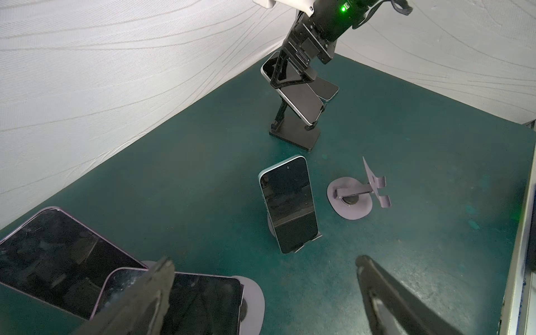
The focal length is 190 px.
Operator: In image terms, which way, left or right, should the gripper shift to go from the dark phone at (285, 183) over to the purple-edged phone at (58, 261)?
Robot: left
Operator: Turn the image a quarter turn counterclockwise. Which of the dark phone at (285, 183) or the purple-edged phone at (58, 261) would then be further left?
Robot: the dark phone
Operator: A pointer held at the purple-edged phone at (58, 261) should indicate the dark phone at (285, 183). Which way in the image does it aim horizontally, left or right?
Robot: right
